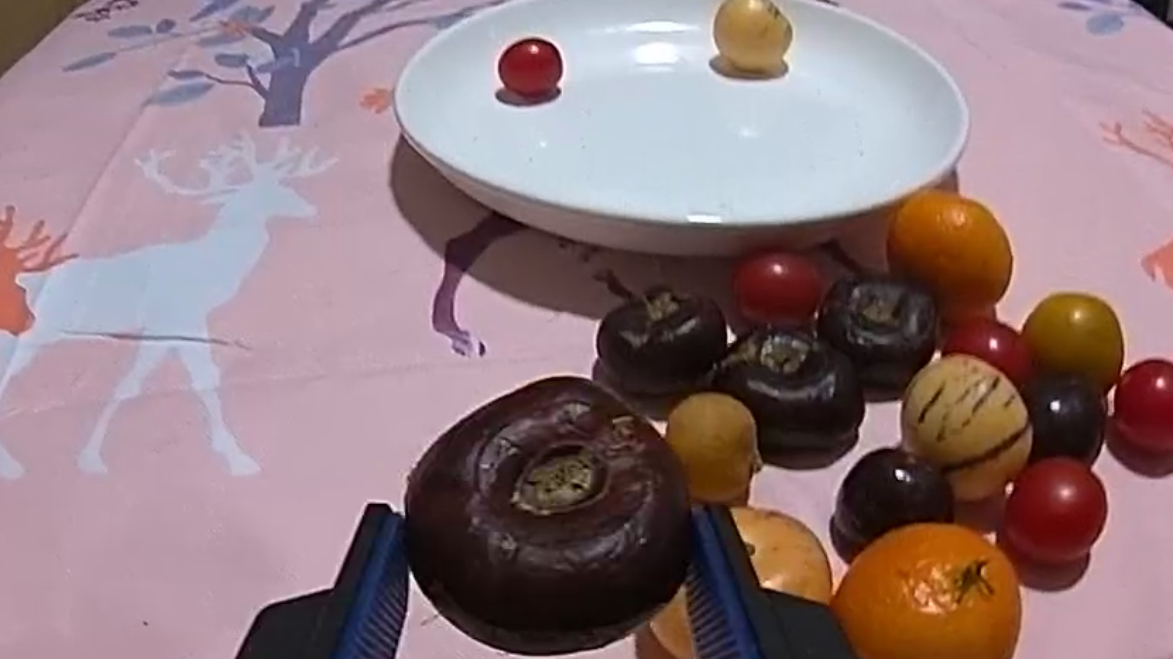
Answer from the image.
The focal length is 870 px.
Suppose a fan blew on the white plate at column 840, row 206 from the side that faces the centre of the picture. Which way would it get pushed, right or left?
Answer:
right
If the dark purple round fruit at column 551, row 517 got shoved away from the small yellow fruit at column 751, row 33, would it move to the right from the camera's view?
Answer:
no
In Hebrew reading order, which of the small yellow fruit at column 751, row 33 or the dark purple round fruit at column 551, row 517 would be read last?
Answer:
the dark purple round fruit
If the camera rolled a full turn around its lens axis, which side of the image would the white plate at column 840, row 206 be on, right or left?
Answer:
right
